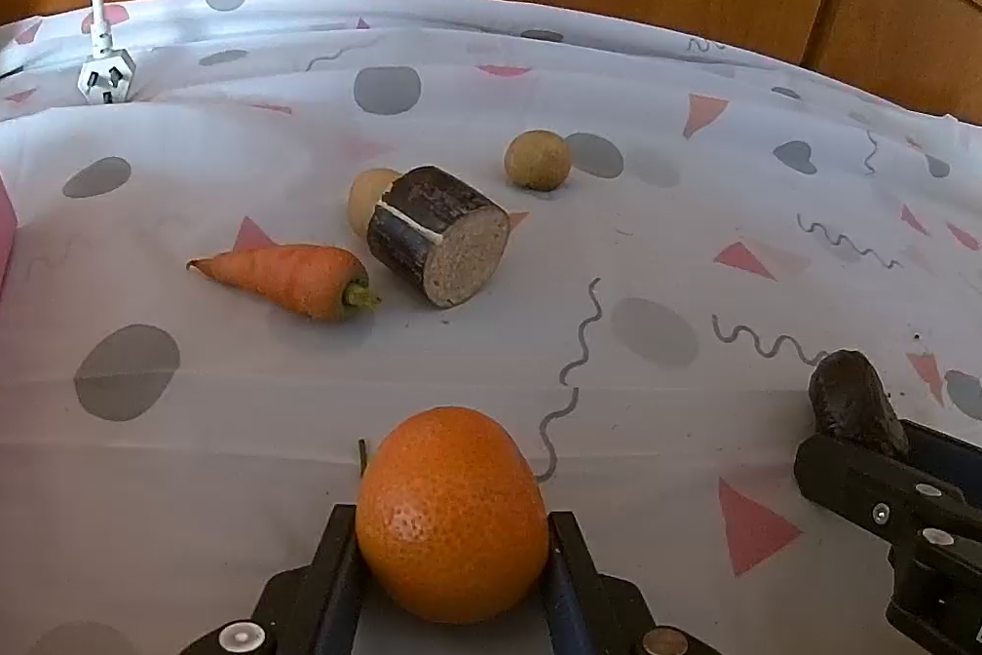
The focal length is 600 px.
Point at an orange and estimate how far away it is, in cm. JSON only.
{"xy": [452, 514], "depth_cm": 9.5}
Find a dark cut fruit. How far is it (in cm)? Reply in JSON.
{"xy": [852, 408], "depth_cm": 13.6}
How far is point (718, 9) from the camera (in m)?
0.37
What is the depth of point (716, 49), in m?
0.37
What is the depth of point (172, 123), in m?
0.22
